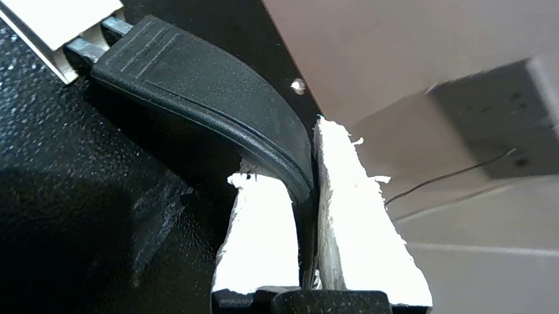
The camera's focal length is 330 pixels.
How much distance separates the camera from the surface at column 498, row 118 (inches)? approximately 15.0 inches
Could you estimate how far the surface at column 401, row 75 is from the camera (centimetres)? approximately 38.1 centimetres
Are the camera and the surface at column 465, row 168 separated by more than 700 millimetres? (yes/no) no
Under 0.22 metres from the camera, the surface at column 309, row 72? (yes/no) no
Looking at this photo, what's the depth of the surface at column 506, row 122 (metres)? approximately 0.381 metres
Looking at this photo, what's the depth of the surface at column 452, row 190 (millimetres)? approximately 512 millimetres
